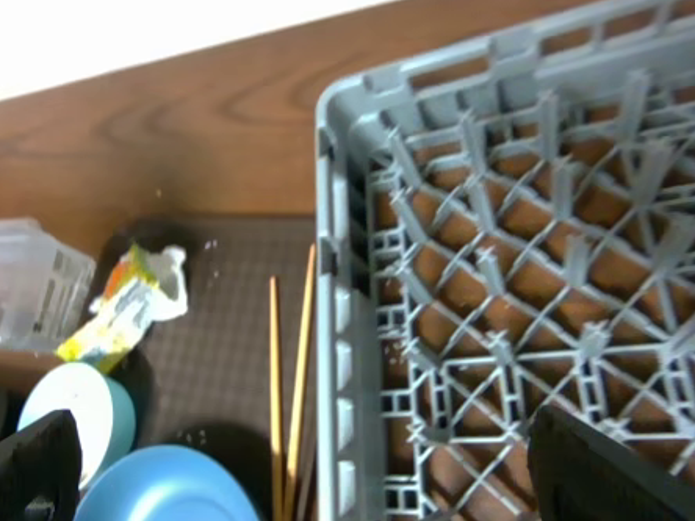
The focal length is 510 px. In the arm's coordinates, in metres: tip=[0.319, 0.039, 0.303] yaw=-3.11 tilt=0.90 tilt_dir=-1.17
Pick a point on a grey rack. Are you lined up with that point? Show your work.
Grey rack: at (637, 96)
Where the gripper would land if lowered vertically: (492, 469)
Error right in the picture ≈ 0.135 m
Error up in the picture ≈ 0.245 m
Picture right, in the arm's axes = (cos(yaw), sin(yaw)) = (cos(-3.11), sin(-3.11)) = (-1.000, -0.032)
Picture up, in the arm's axes = (-sin(yaw), cos(yaw)) = (0.032, -1.000)
Move = error right × picture right + error up × picture up = 0.135 × (-1.000, -0.032) + 0.245 × (0.032, -1.000) = (-0.127, -0.249) m
Target = tip + move = (0.319, 0.039) + (-0.127, -0.249) = (0.192, -0.210) m
Length of the move = √((-0.127)² + (-0.249)²) = 0.280 m
Lined up (within 0.02 m)? 0.280 ≥ 0.02, so no
